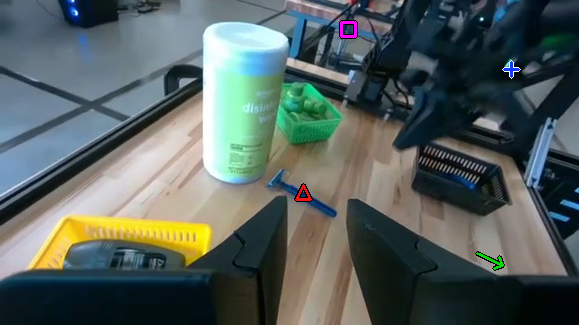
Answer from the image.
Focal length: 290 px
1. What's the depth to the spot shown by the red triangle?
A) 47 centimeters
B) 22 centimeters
A
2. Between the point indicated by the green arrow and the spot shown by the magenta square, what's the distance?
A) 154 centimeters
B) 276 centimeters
A
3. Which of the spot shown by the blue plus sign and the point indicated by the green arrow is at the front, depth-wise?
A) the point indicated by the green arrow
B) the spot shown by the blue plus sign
B
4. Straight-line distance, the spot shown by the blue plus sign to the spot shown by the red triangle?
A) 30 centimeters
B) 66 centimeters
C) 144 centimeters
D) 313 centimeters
A
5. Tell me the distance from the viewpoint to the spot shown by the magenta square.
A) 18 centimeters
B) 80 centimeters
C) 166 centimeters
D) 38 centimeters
C
